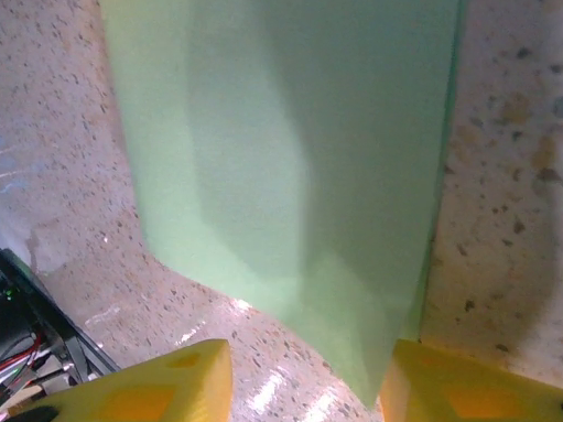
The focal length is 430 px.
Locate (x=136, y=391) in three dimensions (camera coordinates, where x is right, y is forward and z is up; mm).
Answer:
(-24, 73, -30)

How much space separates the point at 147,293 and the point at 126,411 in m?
0.12

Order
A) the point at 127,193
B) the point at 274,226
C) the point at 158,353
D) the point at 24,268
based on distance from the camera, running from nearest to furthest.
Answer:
the point at 274,226 → the point at 127,193 → the point at 158,353 → the point at 24,268

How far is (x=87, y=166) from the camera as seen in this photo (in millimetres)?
180

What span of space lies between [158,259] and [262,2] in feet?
0.37

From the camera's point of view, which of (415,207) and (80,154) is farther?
(80,154)

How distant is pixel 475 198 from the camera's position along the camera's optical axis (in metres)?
0.07

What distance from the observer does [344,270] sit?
3.70 inches

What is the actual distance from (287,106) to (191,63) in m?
0.03

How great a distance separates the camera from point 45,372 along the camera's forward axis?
428 mm

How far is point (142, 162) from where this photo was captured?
140mm

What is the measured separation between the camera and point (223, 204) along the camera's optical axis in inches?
4.57

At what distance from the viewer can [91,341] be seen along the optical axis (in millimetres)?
326

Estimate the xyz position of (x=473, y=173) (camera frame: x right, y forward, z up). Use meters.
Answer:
(0.029, 0.065, 0.006)

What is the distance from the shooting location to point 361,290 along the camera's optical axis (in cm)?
9.3

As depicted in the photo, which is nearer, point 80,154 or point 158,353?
point 80,154

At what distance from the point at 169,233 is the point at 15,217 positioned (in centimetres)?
24.7

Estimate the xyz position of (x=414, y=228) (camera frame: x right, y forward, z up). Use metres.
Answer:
(0.024, 0.077, -0.003)

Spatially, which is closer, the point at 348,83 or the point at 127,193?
the point at 348,83

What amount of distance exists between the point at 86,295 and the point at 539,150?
278 millimetres

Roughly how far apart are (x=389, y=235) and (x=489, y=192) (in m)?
0.02

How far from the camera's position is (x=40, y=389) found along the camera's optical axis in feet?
1.41

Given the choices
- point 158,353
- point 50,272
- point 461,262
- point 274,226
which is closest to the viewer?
point 461,262
